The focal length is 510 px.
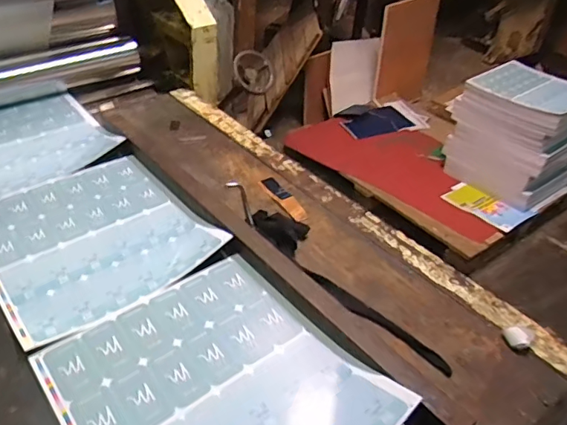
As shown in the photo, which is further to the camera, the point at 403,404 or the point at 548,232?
the point at 548,232

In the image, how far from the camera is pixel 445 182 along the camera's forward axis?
96.24 inches

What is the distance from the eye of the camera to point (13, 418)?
612mm

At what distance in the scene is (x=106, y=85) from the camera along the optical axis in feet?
4.395

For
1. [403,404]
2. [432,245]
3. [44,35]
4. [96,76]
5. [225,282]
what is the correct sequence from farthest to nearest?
1. [432,245]
2. [96,76]
3. [44,35]
4. [225,282]
5. [403,404]

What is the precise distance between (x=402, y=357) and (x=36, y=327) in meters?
0.523

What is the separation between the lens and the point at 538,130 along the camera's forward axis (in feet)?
6.435

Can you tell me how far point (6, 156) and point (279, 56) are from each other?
2015 mm

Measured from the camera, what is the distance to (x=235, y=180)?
40.97 inches

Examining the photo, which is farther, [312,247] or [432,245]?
[432,245]

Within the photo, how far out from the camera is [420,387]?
0.659 meters

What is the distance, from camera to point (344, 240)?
0.932 metres

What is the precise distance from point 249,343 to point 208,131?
625 mm

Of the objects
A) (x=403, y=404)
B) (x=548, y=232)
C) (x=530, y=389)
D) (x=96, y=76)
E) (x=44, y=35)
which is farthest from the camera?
(x=548, y=232)

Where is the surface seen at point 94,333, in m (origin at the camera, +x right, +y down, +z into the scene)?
(-0.275, 0.176, 0.720)

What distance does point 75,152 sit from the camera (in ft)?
3.559

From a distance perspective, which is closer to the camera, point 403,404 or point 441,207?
point 403,404

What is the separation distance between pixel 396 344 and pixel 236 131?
0.674 metres

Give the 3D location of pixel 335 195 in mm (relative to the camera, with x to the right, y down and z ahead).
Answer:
(104, -34, 1028)

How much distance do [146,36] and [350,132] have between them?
1.517m

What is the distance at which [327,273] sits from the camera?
0.867 metres

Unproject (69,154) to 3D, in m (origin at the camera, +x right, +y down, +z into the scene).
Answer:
(-0.466, -0.125, 1.079)

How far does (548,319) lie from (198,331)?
6.213ft
